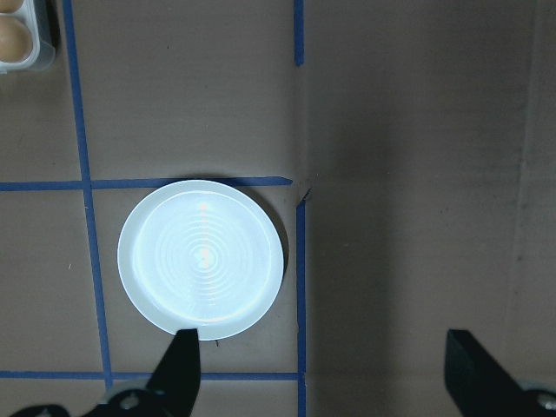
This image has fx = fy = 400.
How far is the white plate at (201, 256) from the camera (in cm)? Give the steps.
Physical span ≈ 18.1 cm
Opposite edges: (119, 242), (282, 276)
Span in the image = √((282 - 119)² + (276 - 242)²) = 167 px
Distance from the camera = focal length · physical span / span in the image = 400 · 18.1 / 167 = 43.4 cm
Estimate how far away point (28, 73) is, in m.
0.424
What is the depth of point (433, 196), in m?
0.430
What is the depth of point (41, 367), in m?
0.492
